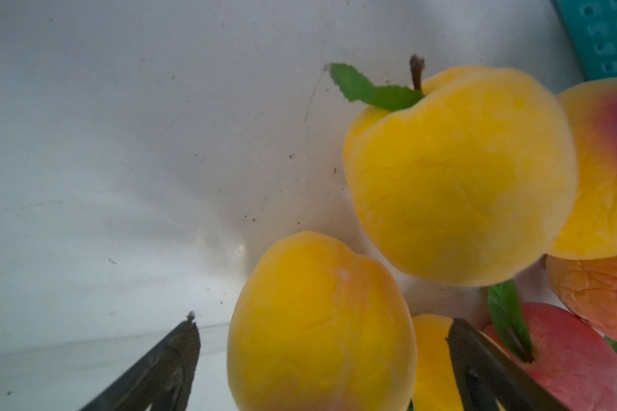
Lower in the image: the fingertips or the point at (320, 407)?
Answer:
In the image, the point at (320, 407) appears lower than the fingertips.
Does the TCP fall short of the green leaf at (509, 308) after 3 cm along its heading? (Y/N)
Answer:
Y
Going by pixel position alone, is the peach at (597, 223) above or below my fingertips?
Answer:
In the image, the peach at (597, 223) is above the fingertips.
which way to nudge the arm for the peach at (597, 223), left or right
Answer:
Horizontally, the peach at (597, 223) is offset from the gripper to the right.
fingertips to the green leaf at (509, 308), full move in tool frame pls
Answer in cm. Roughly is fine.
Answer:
The hand-frame displacement from the fingertips to the green leaf at (509, 308) is 12 cm to the right, 5 cm down and 5 cm forward.
